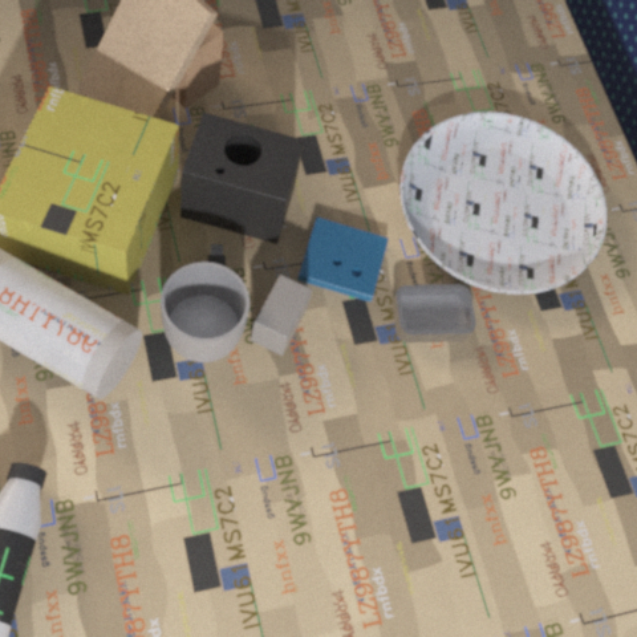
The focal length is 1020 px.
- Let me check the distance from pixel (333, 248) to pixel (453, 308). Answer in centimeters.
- 12.7 cm
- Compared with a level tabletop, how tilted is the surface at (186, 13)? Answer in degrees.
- 53°
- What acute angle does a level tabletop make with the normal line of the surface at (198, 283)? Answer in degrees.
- 5°
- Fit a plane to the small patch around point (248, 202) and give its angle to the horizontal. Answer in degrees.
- 90°
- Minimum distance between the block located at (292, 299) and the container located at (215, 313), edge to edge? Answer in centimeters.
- 0.7 cm
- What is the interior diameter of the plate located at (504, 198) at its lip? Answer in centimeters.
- 20.5 cm
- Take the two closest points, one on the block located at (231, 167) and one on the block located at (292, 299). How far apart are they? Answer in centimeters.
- 5.4 cm
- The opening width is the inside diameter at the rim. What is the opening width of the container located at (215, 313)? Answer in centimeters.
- 7.1 cm
